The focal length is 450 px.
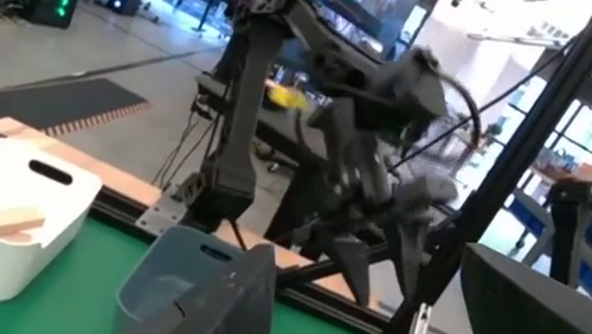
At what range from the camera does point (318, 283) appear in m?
0.802

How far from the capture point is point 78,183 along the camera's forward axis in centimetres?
61.9

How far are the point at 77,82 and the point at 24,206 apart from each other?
133.28 inches

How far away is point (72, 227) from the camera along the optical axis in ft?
1.885

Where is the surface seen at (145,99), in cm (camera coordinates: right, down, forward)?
(-127.4, -56.7, 395.9)

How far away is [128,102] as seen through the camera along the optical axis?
3.725m

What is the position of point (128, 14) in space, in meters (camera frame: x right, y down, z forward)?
(-1.971, -1.794, 5.568)

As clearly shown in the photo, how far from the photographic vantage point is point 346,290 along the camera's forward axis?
2.699ft

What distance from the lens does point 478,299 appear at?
9.2cm

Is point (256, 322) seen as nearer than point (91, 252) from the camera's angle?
Yes

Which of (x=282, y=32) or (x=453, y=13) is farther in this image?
(x=453, y=13)

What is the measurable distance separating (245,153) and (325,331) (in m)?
0.301

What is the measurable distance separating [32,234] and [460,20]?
5198mm

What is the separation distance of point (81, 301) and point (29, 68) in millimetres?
3456

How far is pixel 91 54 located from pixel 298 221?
12.859 ft

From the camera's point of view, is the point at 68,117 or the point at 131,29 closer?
the point at 68,117

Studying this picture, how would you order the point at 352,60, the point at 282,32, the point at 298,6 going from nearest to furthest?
1. the point at 352,60
2. the point at 298,6
3. the point at 282,32

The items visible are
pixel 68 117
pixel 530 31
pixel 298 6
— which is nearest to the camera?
pixel 298 6

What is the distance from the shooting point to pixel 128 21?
222.28 inches

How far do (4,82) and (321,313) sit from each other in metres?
3.129

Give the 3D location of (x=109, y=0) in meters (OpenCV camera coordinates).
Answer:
(-2.146, -1.908, 5.444)

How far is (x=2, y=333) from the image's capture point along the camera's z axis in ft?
1.455

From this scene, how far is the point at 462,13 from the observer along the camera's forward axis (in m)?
4.942
